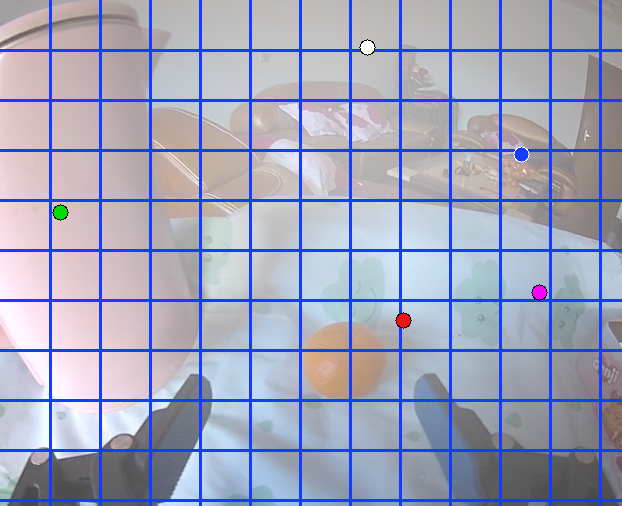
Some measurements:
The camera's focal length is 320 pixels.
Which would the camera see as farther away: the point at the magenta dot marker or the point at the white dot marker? point at the white dot marker
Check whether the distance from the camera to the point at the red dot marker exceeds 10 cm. Yes
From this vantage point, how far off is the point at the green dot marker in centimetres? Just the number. 9.9
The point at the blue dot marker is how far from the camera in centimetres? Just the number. 273.3
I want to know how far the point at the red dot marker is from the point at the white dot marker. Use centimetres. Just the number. 400.7
